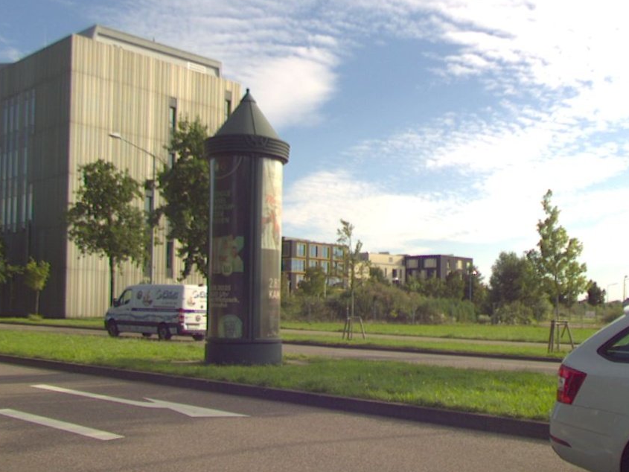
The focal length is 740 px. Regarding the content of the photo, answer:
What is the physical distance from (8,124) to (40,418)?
70.8 meters

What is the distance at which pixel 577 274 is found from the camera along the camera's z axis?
929 inches

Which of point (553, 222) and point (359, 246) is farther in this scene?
point (359, 246)

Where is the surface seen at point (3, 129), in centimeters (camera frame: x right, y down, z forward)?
(-2979, -984, 7499)

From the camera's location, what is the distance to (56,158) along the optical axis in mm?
66324

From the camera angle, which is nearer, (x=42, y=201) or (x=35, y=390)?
(x=35, y=390)

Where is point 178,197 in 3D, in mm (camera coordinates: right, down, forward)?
(-6629, -1790, 37398)

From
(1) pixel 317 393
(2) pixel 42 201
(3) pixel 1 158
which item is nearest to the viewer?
(1) pixel 317 393

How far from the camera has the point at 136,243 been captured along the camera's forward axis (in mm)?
43681

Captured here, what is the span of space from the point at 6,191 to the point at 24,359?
2435 inches

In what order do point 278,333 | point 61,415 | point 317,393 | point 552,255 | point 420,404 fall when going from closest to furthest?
point 420,404, point 61,415, point 317,393, point 278,333, point 552,255

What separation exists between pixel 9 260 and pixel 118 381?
63.6 m

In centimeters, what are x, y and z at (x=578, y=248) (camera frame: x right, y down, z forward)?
(876, 39, 2412)

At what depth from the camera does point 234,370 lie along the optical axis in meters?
13.2

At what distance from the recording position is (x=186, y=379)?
39.9 feet

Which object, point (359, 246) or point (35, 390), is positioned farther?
point (359, 246)

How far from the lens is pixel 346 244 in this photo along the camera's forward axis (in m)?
30.6

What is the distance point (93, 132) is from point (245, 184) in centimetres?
5543

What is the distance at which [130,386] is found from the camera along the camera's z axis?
41.2 ft

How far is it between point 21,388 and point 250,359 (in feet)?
13.0

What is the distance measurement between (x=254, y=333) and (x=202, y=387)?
8.51 feet

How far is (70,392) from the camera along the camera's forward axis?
1177cm

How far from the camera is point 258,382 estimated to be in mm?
11027
